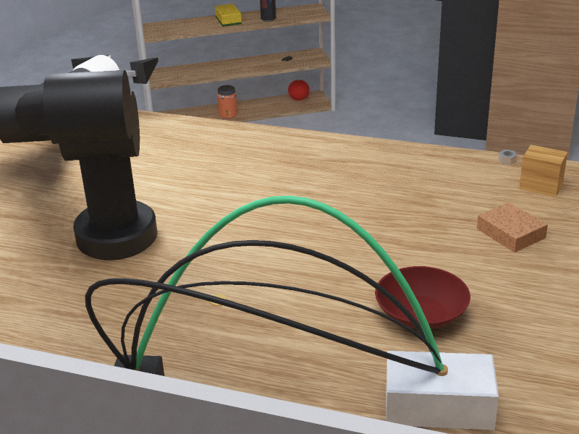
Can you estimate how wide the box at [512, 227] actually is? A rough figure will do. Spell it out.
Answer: Eight centimetres.
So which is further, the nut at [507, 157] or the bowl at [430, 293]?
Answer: The nut.
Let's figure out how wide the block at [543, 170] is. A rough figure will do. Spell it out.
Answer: Seven centimetres.
